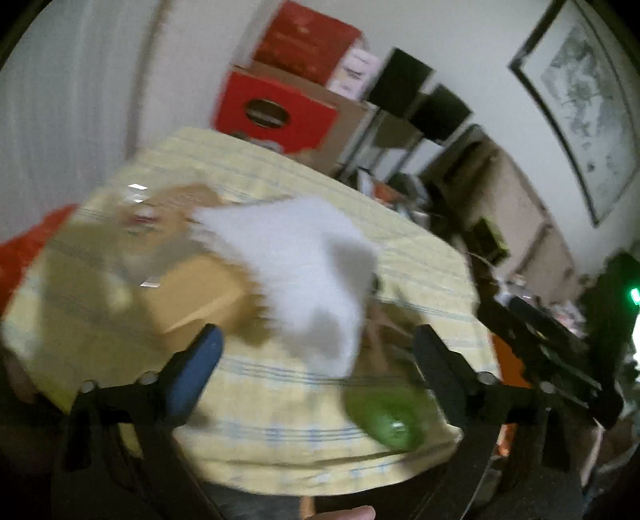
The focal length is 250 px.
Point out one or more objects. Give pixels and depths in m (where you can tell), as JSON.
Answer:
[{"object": "yellow checked tablecloth", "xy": [280, 432], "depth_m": 0.140}, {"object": "brown cardboard box", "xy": [196, 296]}, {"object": "white foam-like sheet", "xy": [288, 272]}]

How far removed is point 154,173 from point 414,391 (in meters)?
0.379

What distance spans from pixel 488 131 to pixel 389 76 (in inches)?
25.08

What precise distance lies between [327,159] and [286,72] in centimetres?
27.5

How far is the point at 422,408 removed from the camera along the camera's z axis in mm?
207

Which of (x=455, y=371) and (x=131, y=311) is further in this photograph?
(x=131, y=311)

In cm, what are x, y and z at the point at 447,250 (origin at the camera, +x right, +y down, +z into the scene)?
(27.8, -1.5, 48.0)

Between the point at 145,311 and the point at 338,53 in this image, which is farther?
the point at 338,53

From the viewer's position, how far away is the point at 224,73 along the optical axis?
0.370 m

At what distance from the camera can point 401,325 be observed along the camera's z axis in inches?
10.67

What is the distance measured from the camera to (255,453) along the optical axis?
12.1 cm

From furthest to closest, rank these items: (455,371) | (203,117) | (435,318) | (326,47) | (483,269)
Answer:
(483,269) → (326,47) → (203,117) → (435,318) → (455,371)

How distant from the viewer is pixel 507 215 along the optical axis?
32.02 inches

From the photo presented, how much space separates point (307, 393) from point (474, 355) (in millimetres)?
292

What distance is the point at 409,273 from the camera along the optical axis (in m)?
0.348

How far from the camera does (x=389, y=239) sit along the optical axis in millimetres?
379

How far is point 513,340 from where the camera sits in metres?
0.117

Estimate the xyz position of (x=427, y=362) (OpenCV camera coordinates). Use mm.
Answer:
(44, 42, 86)
